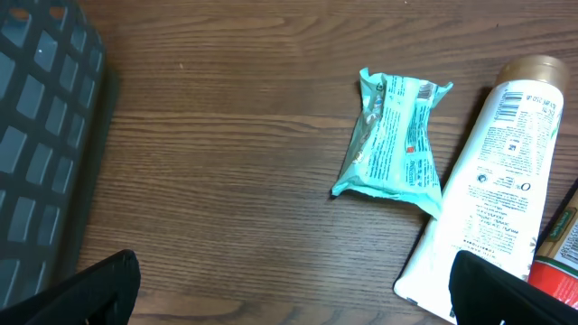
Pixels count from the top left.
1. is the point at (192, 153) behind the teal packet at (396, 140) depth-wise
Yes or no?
yes
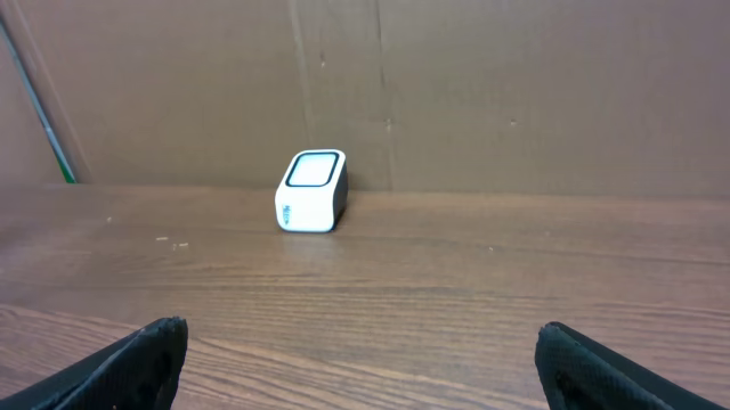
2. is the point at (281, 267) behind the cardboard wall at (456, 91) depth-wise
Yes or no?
no
